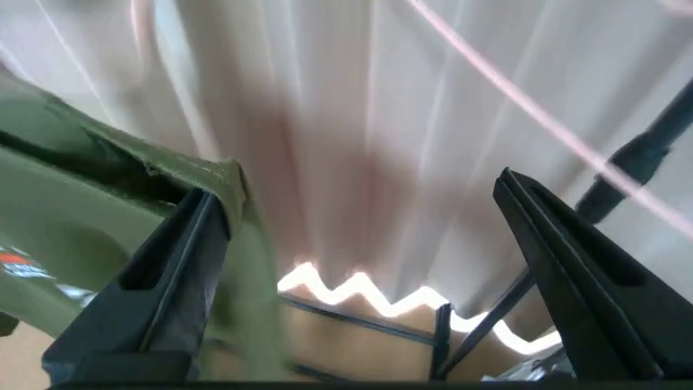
Are the camera and the spot at [190, 48] separated by more than 0.24 meters?
yes
Depth-wise, the spot at [536, 64] or the spot at [310, 346]: which comes first?
the spot at [536, 64]
I want the one farther from the camera, the spot at [523, 96] or the spot at [414, 372].
the spot at [414, 372]
I'm wondering how far the spot at [310, 346] is from the spot at [536, 64]. Round it.
0.82 meters
The spot at [434, 365] farther than the spot at [73, 93] by? Round it.
0.30 meters
If I drew a straight line from the spot at [523, 96] to the spot at [190, 48], how long would it be? Round it.
0.46 meters
